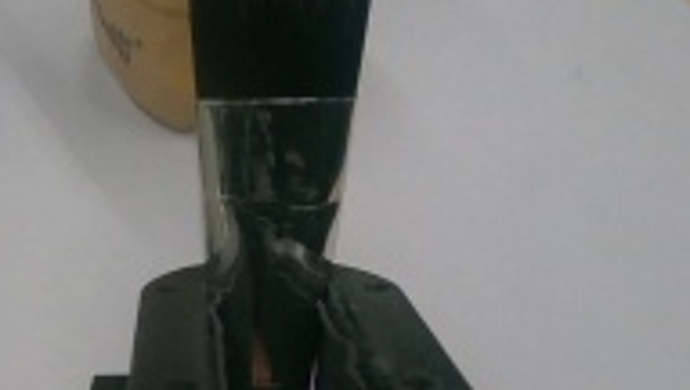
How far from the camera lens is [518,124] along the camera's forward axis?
0.347m

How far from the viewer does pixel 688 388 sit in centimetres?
28.0

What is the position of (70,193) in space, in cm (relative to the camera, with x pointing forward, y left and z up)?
(28.4, 10.3, 0.1)

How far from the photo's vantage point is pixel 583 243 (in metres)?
0.312

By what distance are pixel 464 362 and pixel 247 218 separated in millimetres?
205

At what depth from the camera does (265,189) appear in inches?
3.10

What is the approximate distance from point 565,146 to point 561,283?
0.224 ft

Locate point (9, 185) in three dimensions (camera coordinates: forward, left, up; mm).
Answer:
(281, 126, 4)

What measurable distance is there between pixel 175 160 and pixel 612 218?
0.551ft

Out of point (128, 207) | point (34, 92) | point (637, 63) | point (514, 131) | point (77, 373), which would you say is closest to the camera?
point (77, 373)

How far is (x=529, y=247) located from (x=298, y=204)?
0.783 ft

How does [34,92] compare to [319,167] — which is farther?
[34,92]

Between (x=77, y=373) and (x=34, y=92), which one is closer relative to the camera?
(x=77, y=373)

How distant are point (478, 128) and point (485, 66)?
0.125ft

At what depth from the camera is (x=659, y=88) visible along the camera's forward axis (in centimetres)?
37.4

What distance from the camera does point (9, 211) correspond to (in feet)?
0.898

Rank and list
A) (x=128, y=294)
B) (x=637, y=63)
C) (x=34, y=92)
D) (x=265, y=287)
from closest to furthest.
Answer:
(x=265, y=287) < (x=128, y=294) < (x=34, y=92) < (x=637, y=63)

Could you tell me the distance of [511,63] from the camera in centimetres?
37.0

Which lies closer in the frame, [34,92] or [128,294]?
[128,294]

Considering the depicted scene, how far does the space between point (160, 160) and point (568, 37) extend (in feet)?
0.647

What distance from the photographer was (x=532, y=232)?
0.311 metres

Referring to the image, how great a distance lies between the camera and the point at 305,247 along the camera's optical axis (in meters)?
0.080

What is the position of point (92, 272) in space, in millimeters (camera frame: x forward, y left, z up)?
(264, 88, -27)
